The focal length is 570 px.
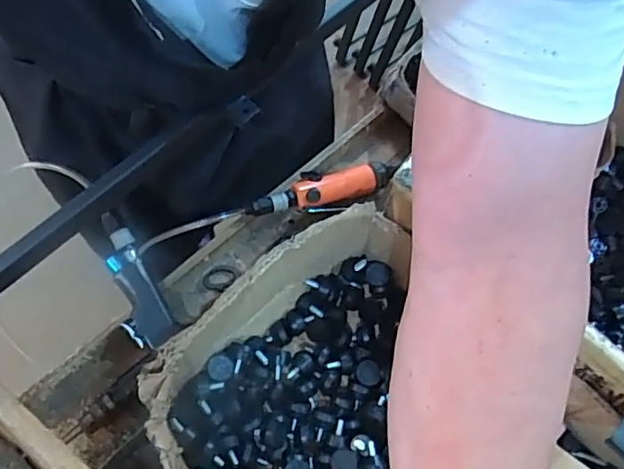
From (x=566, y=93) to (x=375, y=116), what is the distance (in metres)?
0.578

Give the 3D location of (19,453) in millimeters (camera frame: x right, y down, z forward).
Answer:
(-255, 190, 482)

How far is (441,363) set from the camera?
1.038ft

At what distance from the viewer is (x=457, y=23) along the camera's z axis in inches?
10.71

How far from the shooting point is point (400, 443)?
0.342m

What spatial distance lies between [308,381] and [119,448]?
236mm

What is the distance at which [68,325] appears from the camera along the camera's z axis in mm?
1040

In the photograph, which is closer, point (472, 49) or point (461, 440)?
point (472, 49)

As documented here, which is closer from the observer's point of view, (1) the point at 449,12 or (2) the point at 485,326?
(1) the point at 449,12

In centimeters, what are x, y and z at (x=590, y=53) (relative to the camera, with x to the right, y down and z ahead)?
(12.7, -8.2, 26.3)

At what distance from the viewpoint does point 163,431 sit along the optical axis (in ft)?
1.628

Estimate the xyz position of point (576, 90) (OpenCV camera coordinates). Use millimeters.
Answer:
(121, -66, 264)

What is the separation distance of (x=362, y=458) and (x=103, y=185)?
1.222 ft

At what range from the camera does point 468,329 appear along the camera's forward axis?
30.9cm

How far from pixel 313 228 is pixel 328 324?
0.133 m

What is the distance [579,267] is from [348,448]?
1.208ft

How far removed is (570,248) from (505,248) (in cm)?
3.7

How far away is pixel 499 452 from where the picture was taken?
0.997 ft

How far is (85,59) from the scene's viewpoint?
16.24 inches

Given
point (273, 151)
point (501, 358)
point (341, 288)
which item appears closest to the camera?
point (501, 358)

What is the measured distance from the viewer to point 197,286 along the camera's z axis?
746 mm

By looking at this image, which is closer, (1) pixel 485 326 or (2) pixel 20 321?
(1) pixel 485 326

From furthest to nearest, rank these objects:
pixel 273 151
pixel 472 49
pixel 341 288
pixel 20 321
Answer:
1. pixel 20 321
2. pixel 273 151
3. pixel 341 288
4. pixel 472 49
